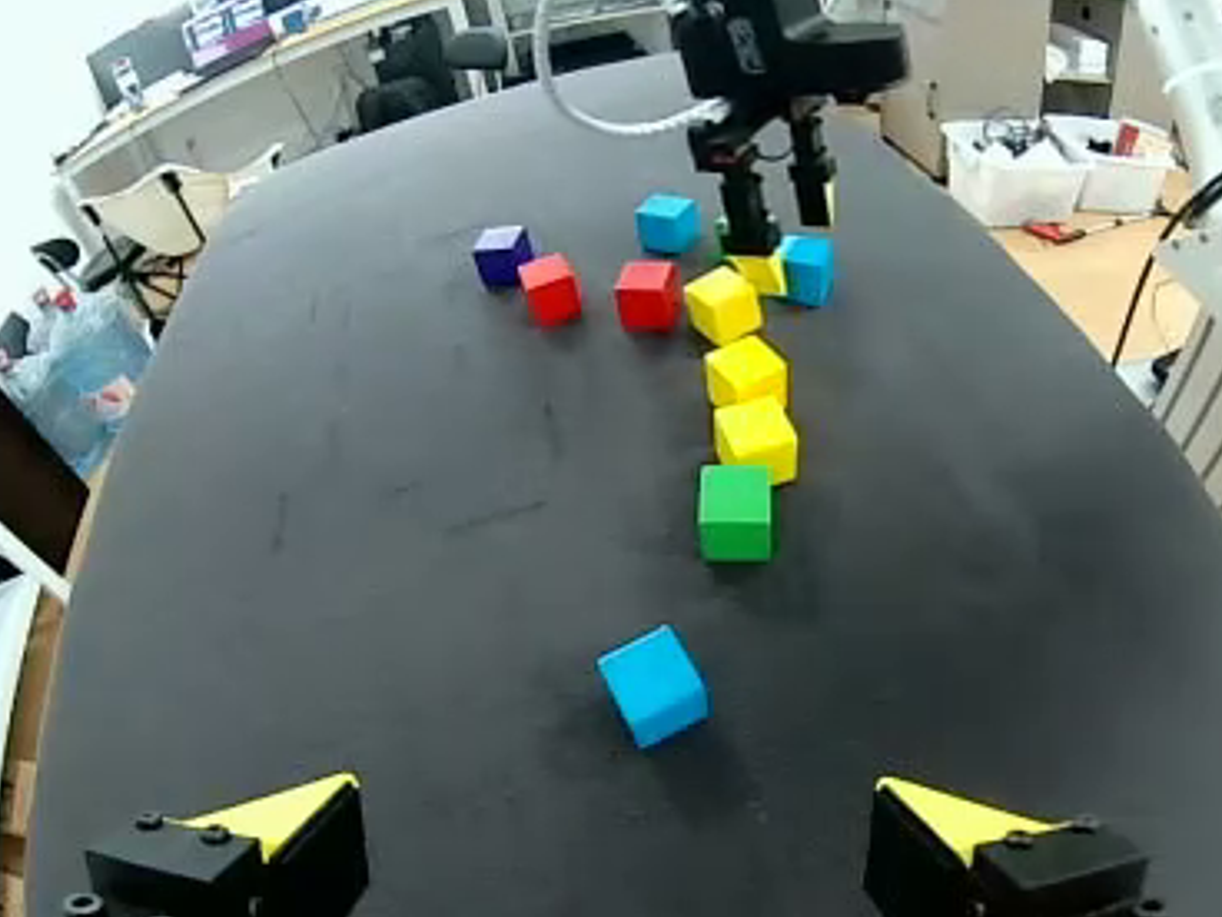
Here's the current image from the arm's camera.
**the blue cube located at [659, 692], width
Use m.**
0.031 m

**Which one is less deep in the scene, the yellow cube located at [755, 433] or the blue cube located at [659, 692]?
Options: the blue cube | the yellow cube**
the blue cube

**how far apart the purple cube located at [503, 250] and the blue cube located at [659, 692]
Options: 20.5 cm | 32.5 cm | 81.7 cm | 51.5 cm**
32.5 cm

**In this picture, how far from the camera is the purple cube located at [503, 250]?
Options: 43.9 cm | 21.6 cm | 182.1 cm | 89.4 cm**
43.9 cm

